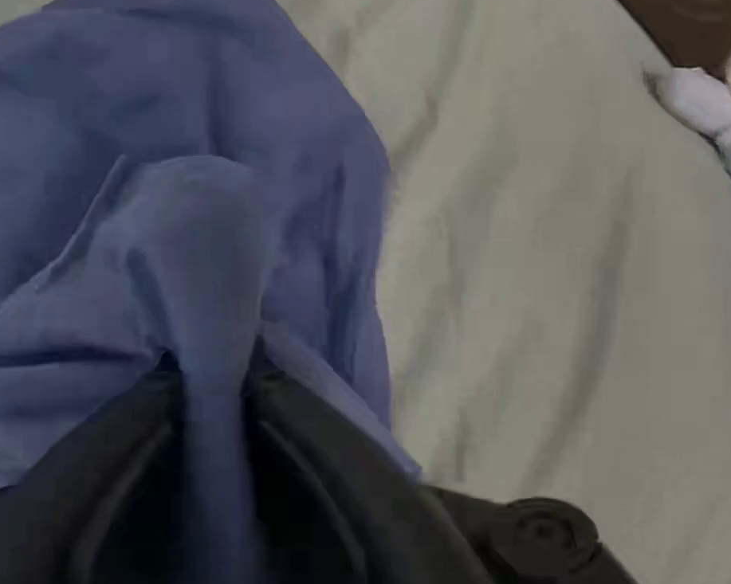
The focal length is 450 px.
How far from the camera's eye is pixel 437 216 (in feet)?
0.740

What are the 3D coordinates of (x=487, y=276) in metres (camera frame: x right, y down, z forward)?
(0.060, -0.005, 0.222)

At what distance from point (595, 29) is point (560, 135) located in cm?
12.2

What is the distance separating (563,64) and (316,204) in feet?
0.678

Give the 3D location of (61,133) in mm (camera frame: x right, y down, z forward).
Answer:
(-150, -75, 179)

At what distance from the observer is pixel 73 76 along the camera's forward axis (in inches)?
6.97

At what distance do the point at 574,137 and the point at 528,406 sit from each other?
0.507 feet

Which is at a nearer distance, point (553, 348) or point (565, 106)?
point (553, 348)

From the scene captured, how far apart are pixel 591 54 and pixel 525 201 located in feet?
0.475

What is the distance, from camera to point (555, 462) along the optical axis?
205mm

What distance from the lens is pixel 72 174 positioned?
17.9 cm

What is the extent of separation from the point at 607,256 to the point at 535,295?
54mm

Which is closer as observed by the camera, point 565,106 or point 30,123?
point 30,123

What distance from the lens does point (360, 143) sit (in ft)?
0.696

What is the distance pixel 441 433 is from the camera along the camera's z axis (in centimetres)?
20.0

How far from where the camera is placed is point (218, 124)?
0.619ft

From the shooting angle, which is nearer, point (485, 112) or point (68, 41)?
point (68, 41)

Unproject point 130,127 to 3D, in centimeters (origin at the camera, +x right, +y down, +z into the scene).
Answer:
(-11.1, -7.7, 18.4)

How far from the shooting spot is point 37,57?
0.171 meters

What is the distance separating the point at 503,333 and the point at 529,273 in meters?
0.033

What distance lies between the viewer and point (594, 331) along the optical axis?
8.83 inches
